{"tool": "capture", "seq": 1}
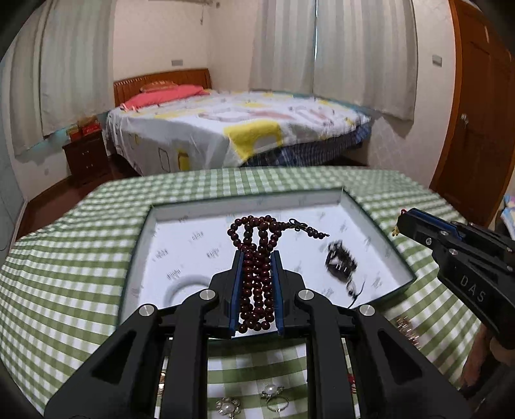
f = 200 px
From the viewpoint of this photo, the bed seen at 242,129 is 0.526 meters away.
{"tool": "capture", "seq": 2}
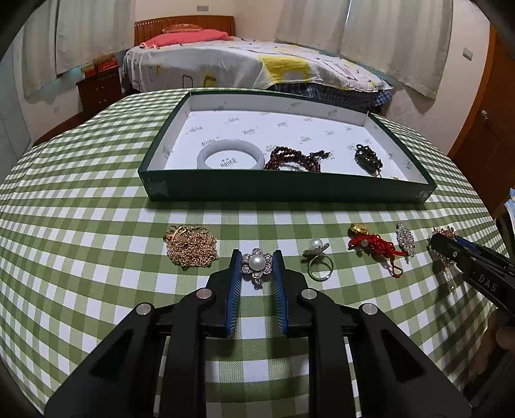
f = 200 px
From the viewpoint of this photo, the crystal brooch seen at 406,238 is 0.153 meters away.
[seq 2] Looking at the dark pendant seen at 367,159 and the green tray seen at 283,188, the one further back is the dark pendant.
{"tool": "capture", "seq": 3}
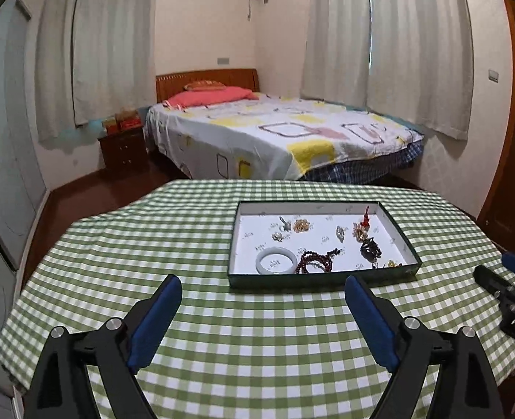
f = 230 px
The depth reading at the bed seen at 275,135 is 0.821 meters.
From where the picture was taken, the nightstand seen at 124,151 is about 1.844 meters away.
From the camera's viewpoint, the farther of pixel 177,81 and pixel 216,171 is pixel 177,81.
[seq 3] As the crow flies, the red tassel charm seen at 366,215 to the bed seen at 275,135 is 0.495 meters.
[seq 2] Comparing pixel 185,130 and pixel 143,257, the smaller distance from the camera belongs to pixel 143,257.
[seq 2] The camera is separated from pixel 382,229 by 0.168 meters.
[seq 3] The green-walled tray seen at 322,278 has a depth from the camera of 0.313 meters.
